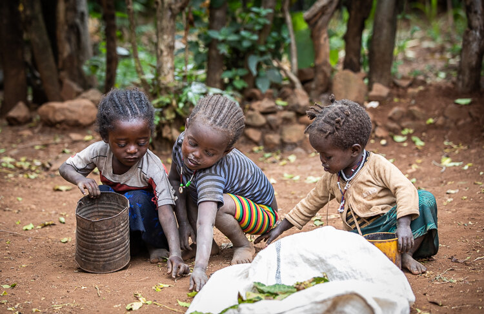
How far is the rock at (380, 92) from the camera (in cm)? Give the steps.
Opposite edges: (368, 92), (390, 92)
True span ≈ 30.3 cm
Span in pixels = 390 - 368 = 22 px
Focal length ≈ 450 px
Distance = focal length * true span / span in pixels = 450 * 30.3 / 22 = 619.8 cm
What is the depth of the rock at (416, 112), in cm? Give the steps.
Opposite edges: (411, 106), (422, 120)
True span ≈ 23.7 cm
Span in pixels = sqrt((422 - 411)^2 + (120 - 106)^2) = 18 px
Distance = focal length * true span / span in pixels = 450 * 23.7 / 18 = 592.5 cm
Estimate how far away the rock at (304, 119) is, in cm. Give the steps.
Opposite edges: (298, 120), (312, 120)
True span ≈ 19.1 cm
Span in pixels = 312 - 298 = 14 px
Distance = focal length * true span / span in pixels = 450 * 19.1 / 14 = 613.9 cm
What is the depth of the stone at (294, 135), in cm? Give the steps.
Opposite edges: (280, 133), (304, 134)
True span ≈ 32.8 cm
Span in pixels = sqrt((304 - 280)^2 + (134 - 133)^2) = 24 px
Distance = focal length * true span / span in pixels = 450 * 32.8 / 24 = 615.0 cm
